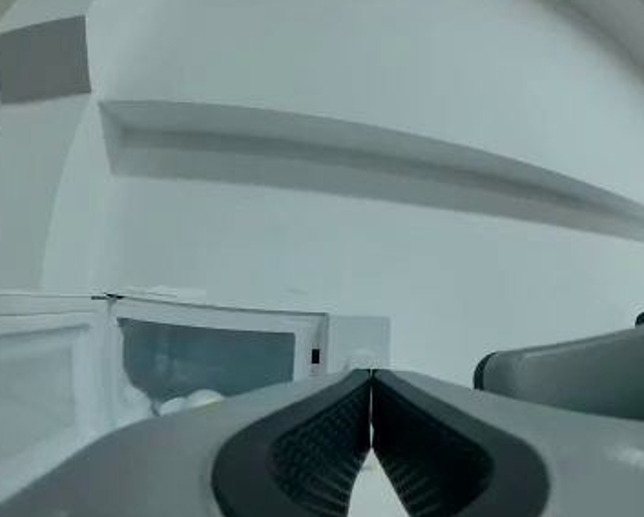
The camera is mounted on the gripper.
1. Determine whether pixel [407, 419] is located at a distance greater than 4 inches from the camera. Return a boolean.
false
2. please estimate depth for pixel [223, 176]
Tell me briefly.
Maybe 30.5 inches.
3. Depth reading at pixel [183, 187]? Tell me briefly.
That's 29.9 inches.
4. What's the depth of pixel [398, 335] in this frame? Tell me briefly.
Pixel [398, 335] sits about 30.7 inches away.
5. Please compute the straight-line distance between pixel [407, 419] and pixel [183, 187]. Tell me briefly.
I get 33.1 inches.
